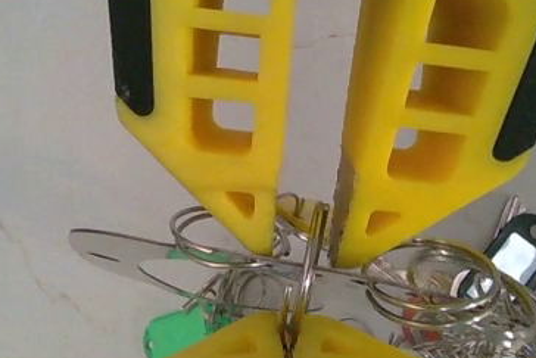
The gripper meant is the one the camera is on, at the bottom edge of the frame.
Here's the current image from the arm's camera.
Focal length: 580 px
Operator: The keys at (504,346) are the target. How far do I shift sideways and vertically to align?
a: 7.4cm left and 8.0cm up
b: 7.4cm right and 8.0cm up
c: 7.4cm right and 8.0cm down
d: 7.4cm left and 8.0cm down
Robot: c: 7.4cm right and 8.0cm down
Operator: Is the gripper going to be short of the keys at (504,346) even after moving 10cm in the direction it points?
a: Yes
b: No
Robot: b: No
